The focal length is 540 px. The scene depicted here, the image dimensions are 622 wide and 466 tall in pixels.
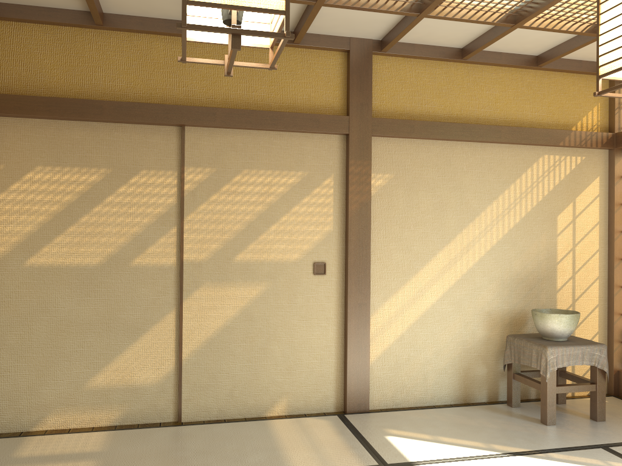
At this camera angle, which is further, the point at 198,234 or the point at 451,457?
the point at 198,234

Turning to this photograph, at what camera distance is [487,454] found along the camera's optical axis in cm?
348

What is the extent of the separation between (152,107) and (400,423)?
9.79 feet

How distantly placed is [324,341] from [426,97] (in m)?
2.19

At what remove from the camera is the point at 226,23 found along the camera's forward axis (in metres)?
1.21

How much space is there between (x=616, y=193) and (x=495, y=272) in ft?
4.50

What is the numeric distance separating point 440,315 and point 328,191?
1.42 metres

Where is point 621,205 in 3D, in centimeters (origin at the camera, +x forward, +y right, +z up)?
(486, 281, 25)

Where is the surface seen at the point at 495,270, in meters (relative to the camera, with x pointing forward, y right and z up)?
(4.65, 1.59, -0.32)

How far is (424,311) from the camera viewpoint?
450 centimetres

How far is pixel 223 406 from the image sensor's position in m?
4.12

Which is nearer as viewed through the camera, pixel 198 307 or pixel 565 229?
pixel 198 307

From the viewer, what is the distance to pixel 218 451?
3476 millimetres

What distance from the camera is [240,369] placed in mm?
4150

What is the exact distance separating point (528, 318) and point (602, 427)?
3.40 ft

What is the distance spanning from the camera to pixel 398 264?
4.45m

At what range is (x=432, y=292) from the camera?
4519mm

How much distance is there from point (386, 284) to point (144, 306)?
191 cm

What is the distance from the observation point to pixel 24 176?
12.6 feet

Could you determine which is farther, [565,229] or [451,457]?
[565,229]

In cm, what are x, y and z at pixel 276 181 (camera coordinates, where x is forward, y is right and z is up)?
(422, -27, 40)

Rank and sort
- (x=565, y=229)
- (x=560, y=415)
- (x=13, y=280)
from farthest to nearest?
(x=565, y=229), (x=560, y=415), (x=13, y=280)

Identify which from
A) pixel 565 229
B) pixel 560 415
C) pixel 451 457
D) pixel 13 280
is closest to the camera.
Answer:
pixel 451 457
